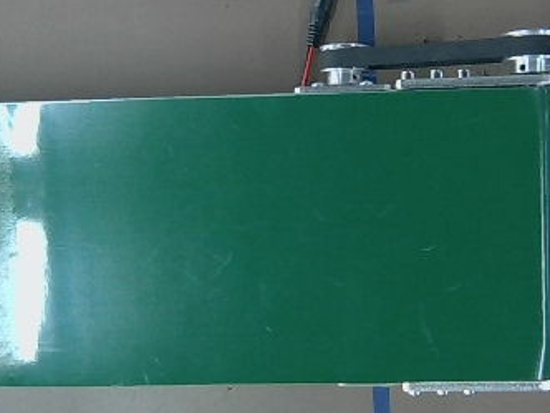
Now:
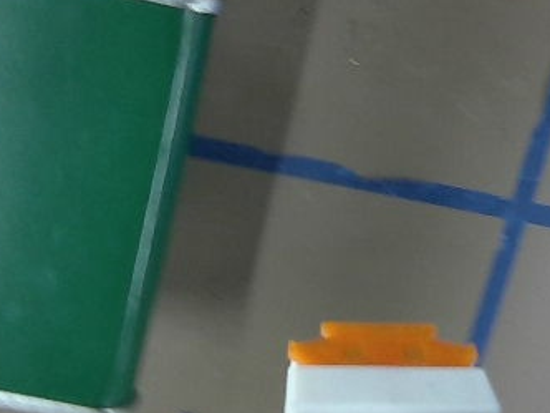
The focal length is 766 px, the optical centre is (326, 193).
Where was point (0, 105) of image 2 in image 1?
[435, 179]
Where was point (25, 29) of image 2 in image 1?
[443, 126]
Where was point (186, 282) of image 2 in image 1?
hidden
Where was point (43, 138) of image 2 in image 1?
[465, 193]
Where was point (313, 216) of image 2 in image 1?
out of view
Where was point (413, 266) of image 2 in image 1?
out of view
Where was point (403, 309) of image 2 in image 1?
out of view
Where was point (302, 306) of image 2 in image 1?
out of view
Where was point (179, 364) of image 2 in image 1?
out of view
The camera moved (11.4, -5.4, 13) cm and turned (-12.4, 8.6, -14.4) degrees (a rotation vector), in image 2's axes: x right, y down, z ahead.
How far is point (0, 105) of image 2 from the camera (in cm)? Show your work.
In image 1: (435, 179)
Lens distortion: small
Corrected for the turn = (435, 179) rotated by (12.4, -8.6, 14.4) degrees = (342, 26)
Disparity in x = 342 - 0 = 342 px
Pixels from centre = 342 - 326 = 16 px
Depth = (focal length * move right - pixels from centre * move ahead) / disparity = (766 * 11.4 - 16 * 13) / 342 = (8732.4 - 208) / 342 = 8524.4 / 342 = 24.9 cm
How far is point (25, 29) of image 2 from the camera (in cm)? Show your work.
In image 1: (443, 126)
Lens distortion: small
Corrected for the turn = (443, 126) rotated by (12.4, -8.6, 14.4) degrees = (365, -25)
Disparity in x = 365 - 25 = 340 px
Pixels from centre = 365 - 326 = 39 px
Depth = (focal length * move right - pixels from centre * move ahead) / disparity = (766 * 11.4 - 39 * 13) / 340 = (8732.4 - 507) / 340 = 8225.4 / 340 = 24.2 cm
